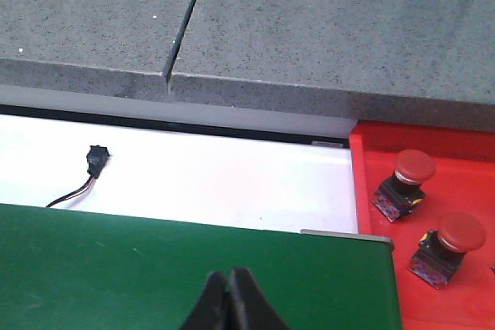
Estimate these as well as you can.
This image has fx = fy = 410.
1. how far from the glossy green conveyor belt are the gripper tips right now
The straight-line distance between the gripper tips and the glossy green conveyor belt is 238 millimeters.
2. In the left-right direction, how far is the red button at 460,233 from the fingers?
The lateral move that lines the hand up with the red button at 460,233 is 191 millimeters right.
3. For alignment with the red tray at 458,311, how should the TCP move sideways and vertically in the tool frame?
For the TCP to aim directly at the red tray, the required in-plane correction is 211 millimeters right and 168 millimeters down.
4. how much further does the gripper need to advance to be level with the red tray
The forward offset of the red tray from the gripper's fingertips along the gripper's axis is 224 millimeters.
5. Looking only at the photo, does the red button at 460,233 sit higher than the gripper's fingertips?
Yes.
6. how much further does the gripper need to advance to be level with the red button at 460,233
The gripper's remaining advance to be level with the red button at 460,233 is 215 millimeters.
